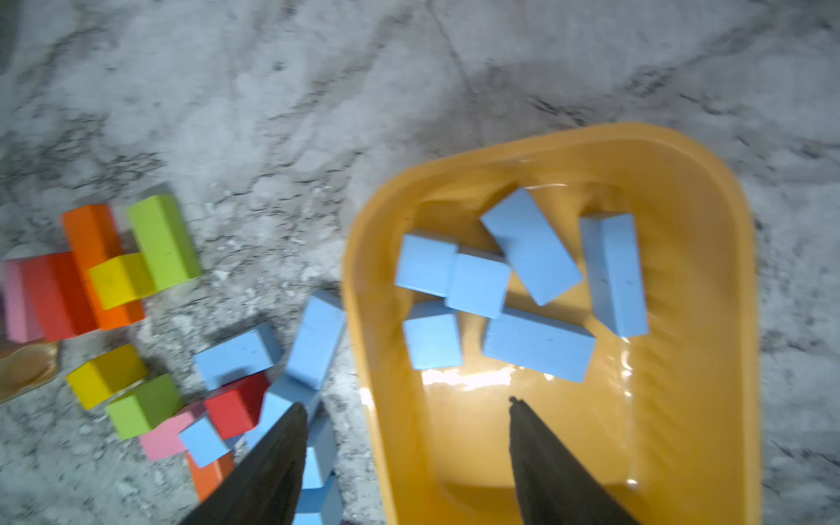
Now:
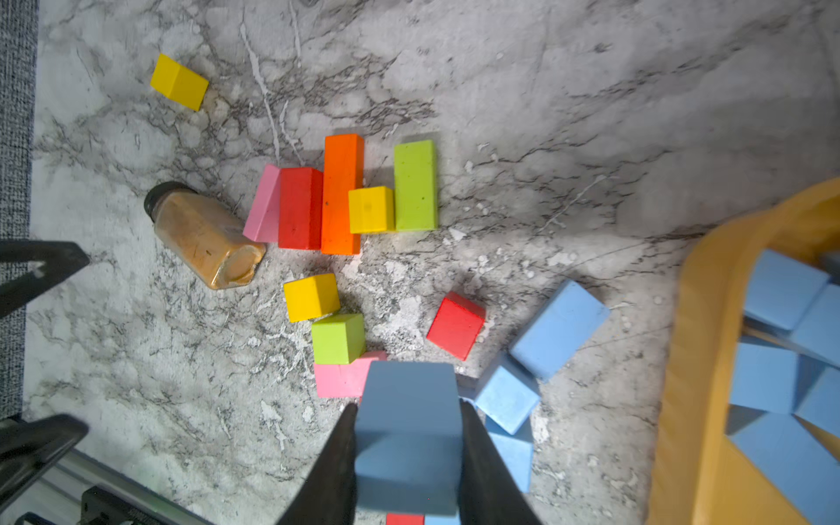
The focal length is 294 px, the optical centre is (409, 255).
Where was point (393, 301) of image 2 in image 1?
[191, 352]
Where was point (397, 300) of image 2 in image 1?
[194, 350]
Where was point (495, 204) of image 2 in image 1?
[243, 237]
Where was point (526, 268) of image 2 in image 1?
[287, 289]
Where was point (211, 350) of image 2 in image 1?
[49, 451]
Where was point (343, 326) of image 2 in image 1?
[133, 398]
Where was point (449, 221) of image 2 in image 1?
[210, 264]
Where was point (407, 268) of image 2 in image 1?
[192, 318]
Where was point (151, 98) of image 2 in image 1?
out of view
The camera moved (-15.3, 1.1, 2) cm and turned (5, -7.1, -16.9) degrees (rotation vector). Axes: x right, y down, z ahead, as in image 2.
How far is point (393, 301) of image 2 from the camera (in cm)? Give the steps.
In image 1: (191, 352)
Lens distortion: small
Without the rotation = (191, 352) rotated by (-5, 7.1, 16.9) degrees = (218, 312)
Disparity in x = 218 − 393 = -175 px
Pixels from centre = 218 − 409 = -191 px
Depth = (focal length × move right − pixels from centre × move ahead) ÷ disparity = (294 × (-15.3) − (-191) × 2) ÷ (-175) = (-4498.2 − (-382)) ÷ (-175) = -4116.2 ÷ (-175) = 23.5 cm
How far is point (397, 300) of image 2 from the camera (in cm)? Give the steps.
In image 1: (194, 350)
Lens distortion: small
Without the rotation = (194, 350) rotated by (-5, 7.1, 16.9) degrees = (221, 311)
Disparity in x = 221 − 397 = -176 px
Pixels from centre = 221 − 409 = -188 px
Depth = (focal length × move right − pixels from centre × move ahead) ÷ disparity = (294 × (-15.3) − (-188) × 2) ÷ (-176) = (-4498.2 − (-376)) ÷ (-176) = -4122.2 ÷ (-176) = 23.4 cm
